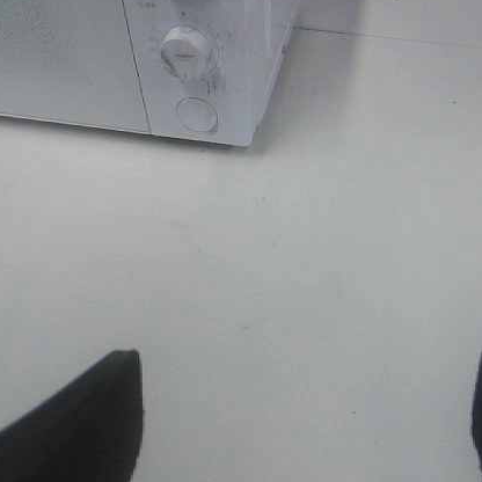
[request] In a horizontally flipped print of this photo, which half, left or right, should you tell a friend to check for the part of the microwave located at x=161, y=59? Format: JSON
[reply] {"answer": "right"}
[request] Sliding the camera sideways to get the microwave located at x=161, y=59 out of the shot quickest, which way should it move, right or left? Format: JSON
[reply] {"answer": "right"}
